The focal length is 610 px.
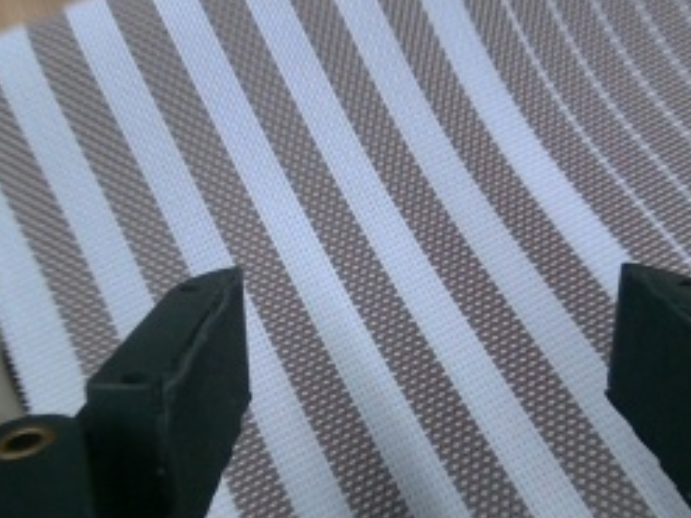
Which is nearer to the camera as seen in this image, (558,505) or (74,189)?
(558,505)

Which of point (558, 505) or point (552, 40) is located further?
point (552, 40)

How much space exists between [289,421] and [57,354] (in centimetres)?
6.5

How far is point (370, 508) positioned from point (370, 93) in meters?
0.118

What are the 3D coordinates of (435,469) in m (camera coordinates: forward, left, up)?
(0.143, -0.021, -0.050)

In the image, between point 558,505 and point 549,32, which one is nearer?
point 558,505

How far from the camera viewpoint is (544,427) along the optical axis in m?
0.146

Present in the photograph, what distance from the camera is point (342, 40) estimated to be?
0.191 metres

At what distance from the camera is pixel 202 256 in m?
0.173

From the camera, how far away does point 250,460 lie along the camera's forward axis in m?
0.149

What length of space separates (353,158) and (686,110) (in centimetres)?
10.2

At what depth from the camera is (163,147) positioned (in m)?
0.185

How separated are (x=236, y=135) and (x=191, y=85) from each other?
0.073 ft

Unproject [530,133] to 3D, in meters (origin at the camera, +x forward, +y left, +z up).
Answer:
(0.179, -0.055, 0.038)

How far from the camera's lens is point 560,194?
17.1cm

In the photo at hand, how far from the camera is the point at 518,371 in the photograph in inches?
6.04

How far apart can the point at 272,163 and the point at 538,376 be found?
9.6cm

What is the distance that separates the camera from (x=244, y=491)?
0.481ft

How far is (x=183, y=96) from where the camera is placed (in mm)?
189

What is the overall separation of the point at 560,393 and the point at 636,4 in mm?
133

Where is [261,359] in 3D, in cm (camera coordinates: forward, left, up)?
(16.0, 2.2, -2.6)
